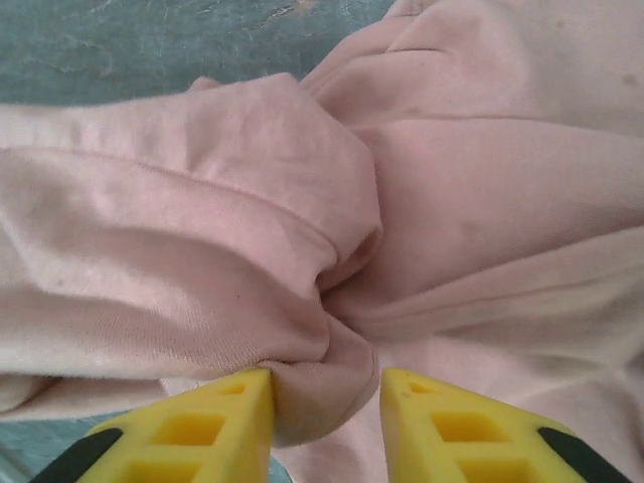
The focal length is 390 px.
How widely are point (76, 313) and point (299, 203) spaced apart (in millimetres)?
65

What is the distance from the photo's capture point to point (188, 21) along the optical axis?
0.853 ft

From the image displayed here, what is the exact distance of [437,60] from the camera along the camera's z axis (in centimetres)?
15.6

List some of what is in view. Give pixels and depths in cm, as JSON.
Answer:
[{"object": "shirt", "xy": [454, 171], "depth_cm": 13.3}]

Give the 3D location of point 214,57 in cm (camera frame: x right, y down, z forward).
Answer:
(-7.1, -11.5, 25.0)

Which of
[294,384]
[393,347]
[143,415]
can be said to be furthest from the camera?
[393,347]

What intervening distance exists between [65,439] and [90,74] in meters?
0.26

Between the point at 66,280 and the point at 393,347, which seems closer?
the point at 66,280

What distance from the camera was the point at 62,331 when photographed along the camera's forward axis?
9.7cm

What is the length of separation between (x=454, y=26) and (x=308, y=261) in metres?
0.11

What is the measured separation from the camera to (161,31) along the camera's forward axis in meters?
0.27

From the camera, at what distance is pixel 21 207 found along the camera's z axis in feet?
0.35

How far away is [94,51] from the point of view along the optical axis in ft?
0.95

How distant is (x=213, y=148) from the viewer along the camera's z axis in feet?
0.37

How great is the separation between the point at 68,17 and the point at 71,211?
28.2cm

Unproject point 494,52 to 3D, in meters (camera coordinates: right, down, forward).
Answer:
(0.062, -0.068, 0.143)

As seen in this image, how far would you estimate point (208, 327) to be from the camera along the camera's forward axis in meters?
0.09

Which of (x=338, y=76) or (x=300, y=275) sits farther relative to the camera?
(x=338, y=76)
